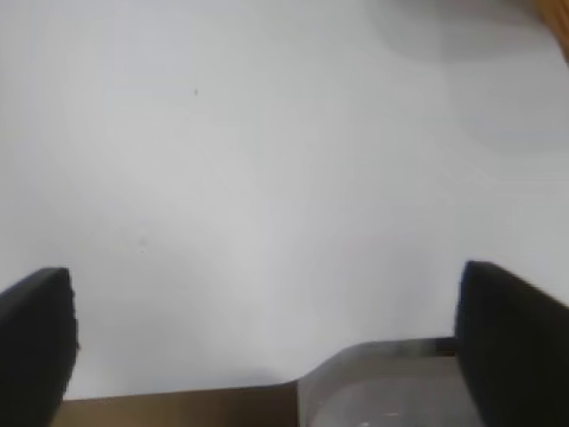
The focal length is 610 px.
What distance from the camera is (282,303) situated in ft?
1.17

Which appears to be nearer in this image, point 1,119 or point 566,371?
point 566,371

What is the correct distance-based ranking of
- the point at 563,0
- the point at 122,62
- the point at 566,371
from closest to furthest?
the point at 566,371, the point at 563,0, the point at 122,62

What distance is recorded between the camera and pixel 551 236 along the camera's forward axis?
1.180 feet

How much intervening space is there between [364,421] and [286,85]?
0.20 metres

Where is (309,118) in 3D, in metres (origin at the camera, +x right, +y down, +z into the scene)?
(0.014, -0.053, 0.339)

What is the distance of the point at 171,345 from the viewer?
1.177 ft

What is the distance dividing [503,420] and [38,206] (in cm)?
29.2

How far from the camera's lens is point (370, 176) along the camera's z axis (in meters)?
0.35

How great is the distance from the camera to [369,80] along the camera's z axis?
0.34 metres

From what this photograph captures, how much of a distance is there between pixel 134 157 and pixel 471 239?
7.76 inches

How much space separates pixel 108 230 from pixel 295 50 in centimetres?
14.5

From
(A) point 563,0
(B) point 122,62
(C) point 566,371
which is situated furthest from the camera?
(B) point 122,62

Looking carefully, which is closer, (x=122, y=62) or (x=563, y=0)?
(x=563, y=0)

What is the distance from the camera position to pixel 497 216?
1.167ft

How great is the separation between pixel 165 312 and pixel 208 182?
8.0 cm

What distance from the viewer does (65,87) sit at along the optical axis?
32.9 cm

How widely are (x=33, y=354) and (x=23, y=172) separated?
25.7 cm

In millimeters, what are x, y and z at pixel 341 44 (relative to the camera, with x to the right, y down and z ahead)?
(32, -93, 333)

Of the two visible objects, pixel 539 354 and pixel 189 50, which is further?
pixel 189 50

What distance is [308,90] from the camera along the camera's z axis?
1.104ft

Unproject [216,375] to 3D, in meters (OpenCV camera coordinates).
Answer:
(-0.040, 0.094, 0.364)

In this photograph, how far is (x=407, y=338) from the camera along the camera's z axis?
14.41 inches
